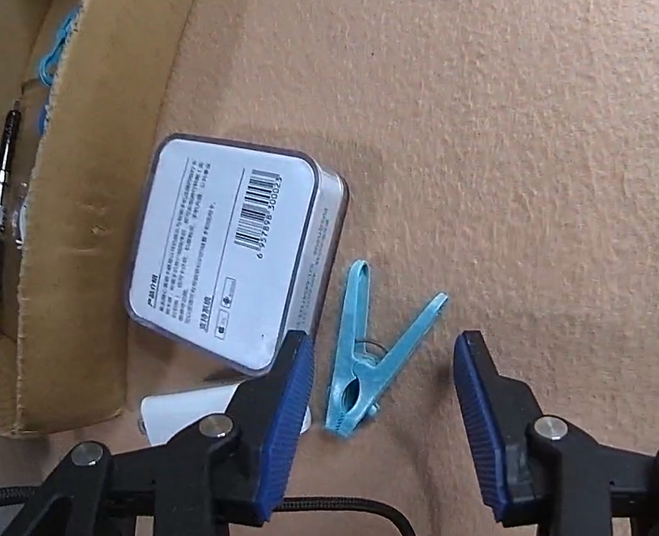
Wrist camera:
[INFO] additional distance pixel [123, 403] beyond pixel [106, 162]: 1 in
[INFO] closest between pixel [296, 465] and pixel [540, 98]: Pixel [540, 98]
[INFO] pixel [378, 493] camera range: 6 in
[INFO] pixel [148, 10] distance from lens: 6 in
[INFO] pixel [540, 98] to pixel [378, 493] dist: 6 in
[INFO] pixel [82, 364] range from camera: 6 in
